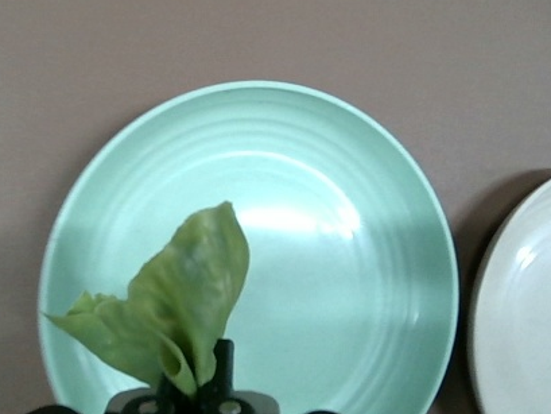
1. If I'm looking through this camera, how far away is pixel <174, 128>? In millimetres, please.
234
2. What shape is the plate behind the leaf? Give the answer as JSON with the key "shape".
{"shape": "round"}
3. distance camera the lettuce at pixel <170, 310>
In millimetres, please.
143
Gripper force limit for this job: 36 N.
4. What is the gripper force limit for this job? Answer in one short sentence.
The gripper force limit is 36 N.
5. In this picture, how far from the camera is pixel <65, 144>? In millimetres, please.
236
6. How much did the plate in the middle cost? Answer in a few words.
Can't tell from the photo.
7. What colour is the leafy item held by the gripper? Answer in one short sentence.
The leafy item is green.
